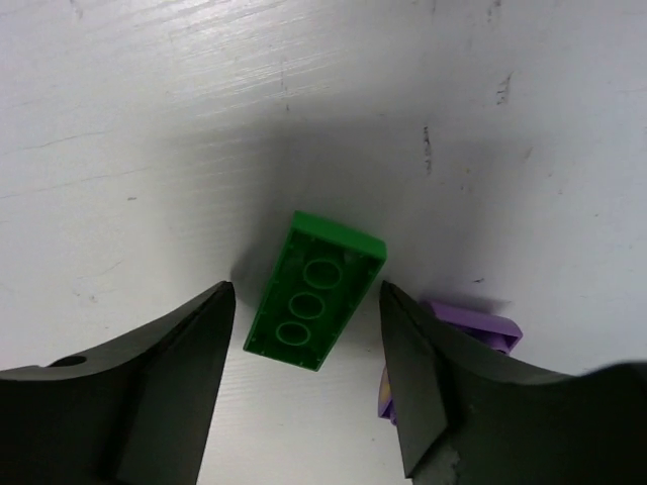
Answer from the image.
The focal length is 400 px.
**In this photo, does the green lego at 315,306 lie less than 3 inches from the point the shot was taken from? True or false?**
False

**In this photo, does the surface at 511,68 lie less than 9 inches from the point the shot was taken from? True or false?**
True

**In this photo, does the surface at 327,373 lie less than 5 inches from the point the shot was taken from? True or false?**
False

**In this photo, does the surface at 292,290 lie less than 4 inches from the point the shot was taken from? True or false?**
False

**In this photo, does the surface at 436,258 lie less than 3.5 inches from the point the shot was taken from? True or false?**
False

